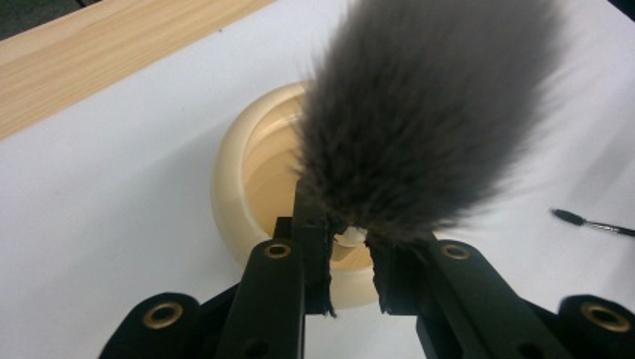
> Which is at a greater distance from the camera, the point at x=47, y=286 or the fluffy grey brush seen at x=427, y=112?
the point at x=47, y=286
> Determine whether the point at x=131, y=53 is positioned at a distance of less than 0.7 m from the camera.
yep
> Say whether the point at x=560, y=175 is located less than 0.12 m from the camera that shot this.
nope
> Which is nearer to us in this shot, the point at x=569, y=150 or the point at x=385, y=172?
the point at x=385, y=172
